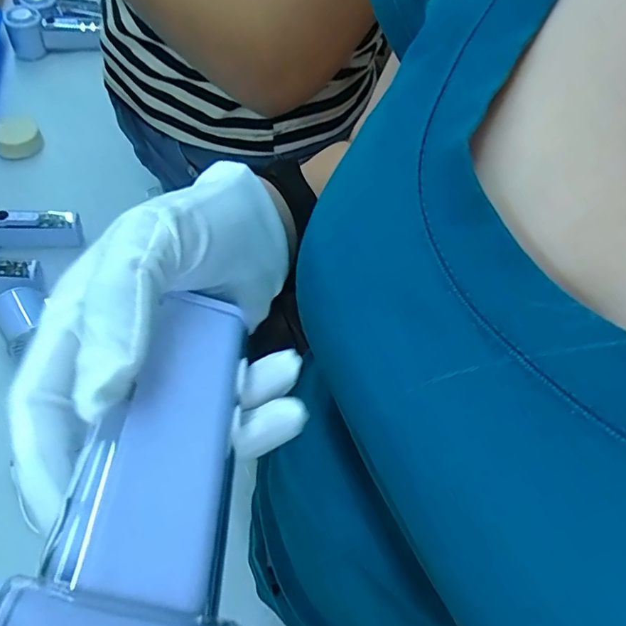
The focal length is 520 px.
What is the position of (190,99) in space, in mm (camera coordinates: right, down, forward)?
(-104, -174, 434)

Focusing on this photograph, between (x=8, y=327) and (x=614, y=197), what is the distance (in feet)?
1.726

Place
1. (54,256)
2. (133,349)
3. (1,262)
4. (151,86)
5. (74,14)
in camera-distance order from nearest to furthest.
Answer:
1. (133,349)
2. (151,86)
3. (1,262)
4. (54,256)
5. (74,14)

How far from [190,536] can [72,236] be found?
0.571 meters

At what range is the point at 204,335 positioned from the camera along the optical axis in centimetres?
16.4

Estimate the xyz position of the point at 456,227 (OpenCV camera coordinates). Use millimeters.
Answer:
(37, -22, 146)

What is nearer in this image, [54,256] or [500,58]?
[500,58]

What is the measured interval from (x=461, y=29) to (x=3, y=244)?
0.602 meters

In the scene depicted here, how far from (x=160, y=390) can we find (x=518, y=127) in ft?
0.394

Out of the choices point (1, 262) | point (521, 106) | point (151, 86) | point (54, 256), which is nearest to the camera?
point (521, 106)

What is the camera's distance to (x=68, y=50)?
874 millimetres

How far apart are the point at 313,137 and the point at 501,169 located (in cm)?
32.1

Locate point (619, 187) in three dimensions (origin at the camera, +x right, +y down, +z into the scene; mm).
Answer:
(70, -29, 133)

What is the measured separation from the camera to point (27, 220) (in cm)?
59.5

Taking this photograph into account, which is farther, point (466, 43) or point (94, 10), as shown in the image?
point (94, 10)

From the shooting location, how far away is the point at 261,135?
0.437 meters

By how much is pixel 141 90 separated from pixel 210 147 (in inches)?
3.11

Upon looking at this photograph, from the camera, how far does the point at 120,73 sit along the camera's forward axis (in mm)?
466

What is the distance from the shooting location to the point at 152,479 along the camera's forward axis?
0.409 ft

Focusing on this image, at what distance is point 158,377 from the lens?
141 millimetres

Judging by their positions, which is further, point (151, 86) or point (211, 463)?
point (151, 86)

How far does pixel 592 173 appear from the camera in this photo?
13.7 centimetres

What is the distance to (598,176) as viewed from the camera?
136mm
